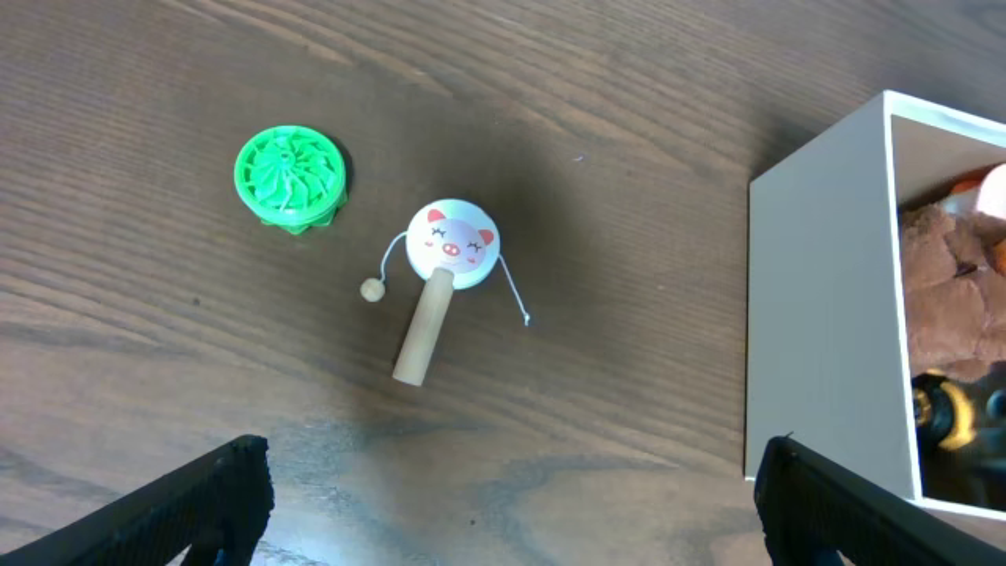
Operator: Would you mind estimating how wide the green round toy is? Say it as you would aloud.
Robot: Five centimetres.
Operator: For this image, determine the depth of the green round toy. Say it as you would aloud.
Robot: Twenty-five centimetres.
